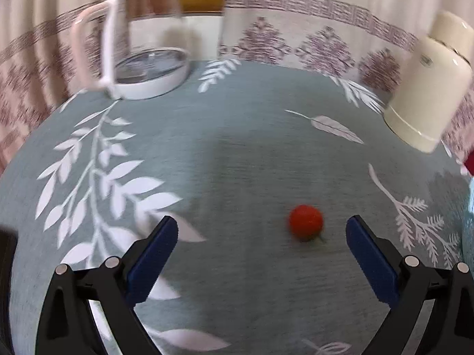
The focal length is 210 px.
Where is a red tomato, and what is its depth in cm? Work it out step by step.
Pixel: (305, 221)
Edge pixels: (287, 223), (324, 223)
Size in the image = 324 - 287 = 37 px
True size ~ 2.8 cm
Distance = focal length * true size / size in the image = 210 * 2.8 / 37 = 15.9 cm
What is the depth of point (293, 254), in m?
0.144
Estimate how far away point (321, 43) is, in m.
0.422
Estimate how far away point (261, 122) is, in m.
0.256
